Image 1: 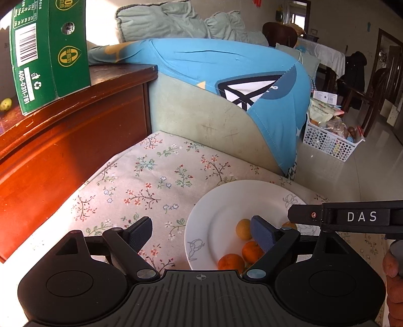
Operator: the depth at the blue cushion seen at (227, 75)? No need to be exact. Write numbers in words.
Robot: Twenty-eight centimetres.
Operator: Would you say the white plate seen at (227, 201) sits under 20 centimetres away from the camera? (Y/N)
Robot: N.
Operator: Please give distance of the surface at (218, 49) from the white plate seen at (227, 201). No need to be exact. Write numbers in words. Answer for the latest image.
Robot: Twenty-five centimetres.
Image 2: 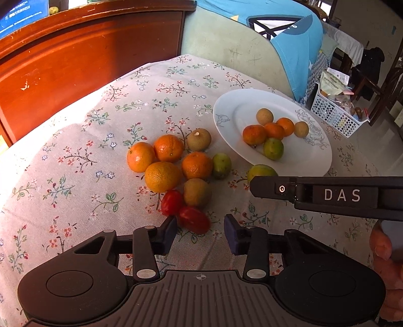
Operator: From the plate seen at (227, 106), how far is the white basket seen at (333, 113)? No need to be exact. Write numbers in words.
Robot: One hundred ten centimetres.
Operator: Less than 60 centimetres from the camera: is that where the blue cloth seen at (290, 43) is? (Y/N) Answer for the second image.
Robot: Y.
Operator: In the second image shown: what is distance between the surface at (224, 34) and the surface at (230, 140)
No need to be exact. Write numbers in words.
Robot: Thirty centimetres.
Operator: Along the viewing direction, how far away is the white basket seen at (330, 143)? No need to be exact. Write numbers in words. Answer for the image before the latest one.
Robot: Ninety-eight centimetres.
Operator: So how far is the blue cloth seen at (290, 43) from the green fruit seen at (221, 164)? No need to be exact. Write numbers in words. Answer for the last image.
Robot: Thirty centimetres.
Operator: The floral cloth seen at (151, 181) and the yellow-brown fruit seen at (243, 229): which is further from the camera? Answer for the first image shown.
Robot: The floral cloth.
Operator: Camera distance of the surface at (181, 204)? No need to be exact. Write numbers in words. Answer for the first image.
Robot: Twenty-nine centimetres.
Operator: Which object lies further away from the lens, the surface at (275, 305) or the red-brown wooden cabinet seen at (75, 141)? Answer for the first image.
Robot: The red-brown wooden cabinet seen at (75, 141).
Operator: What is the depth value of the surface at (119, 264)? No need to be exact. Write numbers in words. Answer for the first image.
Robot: Seven centimetres.
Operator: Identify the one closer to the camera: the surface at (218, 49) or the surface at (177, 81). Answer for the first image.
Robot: The surface at (218, 49).
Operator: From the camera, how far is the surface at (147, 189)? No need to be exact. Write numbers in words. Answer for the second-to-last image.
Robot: Thirty-one centimetres.
